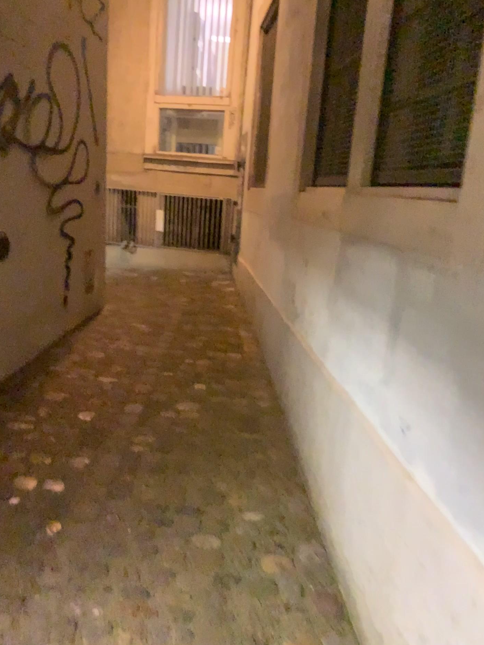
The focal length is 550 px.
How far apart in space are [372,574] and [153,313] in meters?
2.98

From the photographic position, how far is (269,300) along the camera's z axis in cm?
327

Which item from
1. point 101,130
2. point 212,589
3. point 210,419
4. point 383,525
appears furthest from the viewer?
point 101,130

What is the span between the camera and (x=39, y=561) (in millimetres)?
1656

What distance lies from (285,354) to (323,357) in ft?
2.16

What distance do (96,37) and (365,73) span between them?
2395 mm

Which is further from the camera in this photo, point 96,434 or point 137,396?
point 137,396

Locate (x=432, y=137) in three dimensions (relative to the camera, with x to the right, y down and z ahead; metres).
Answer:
(0.48, -0.47, 1.39)

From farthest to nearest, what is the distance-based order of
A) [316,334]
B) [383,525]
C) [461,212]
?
[316,334] > [383,525] > [461,212]

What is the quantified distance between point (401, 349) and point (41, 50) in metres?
2.49

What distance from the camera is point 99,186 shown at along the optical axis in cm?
377

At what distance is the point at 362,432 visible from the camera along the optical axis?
61.4 inches

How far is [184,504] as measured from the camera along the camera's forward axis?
197cm

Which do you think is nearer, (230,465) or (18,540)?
(18,540)

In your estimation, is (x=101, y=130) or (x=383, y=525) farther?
(x=101, y=130)

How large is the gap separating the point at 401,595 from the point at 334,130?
5.89ft

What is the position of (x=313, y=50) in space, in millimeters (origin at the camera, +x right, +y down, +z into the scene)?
(329, -1253, 2509)

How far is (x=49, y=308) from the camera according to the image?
314 centimetres

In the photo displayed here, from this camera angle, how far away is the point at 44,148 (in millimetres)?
2897

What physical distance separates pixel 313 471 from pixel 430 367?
3.26 ft

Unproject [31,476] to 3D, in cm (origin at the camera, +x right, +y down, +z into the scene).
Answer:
(-78, 57, 205)

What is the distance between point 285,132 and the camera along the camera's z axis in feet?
10.0

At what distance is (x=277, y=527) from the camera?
188 cm
